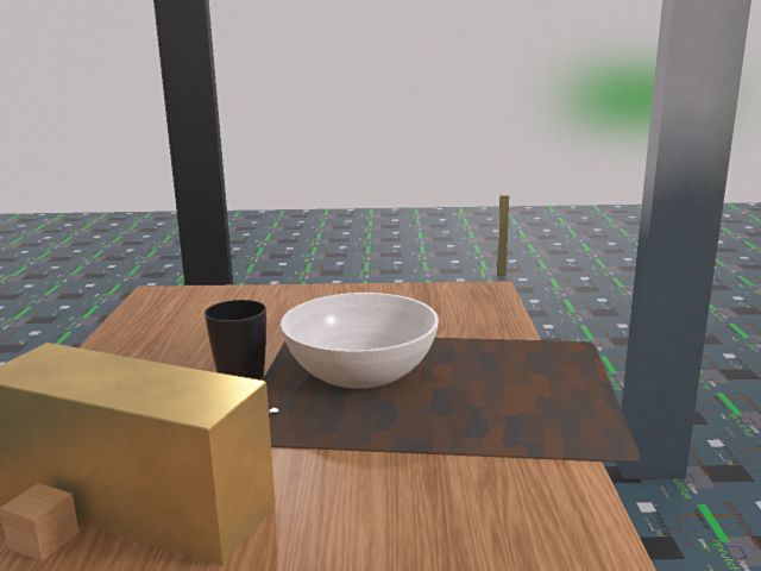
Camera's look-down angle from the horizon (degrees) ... 19
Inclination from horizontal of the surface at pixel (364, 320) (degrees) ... 60
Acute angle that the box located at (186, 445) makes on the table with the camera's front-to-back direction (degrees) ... 67
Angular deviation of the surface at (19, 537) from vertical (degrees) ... 0
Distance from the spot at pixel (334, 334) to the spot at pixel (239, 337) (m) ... 0.125
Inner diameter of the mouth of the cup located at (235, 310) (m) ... 0.060
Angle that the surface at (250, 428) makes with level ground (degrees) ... 90
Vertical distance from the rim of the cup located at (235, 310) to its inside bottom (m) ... 0.070
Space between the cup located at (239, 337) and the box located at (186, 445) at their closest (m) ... 0.155
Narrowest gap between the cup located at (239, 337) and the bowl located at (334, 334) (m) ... 0.015
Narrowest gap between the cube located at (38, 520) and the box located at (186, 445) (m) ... 0.005
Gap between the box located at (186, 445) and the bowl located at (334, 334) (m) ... 0.152
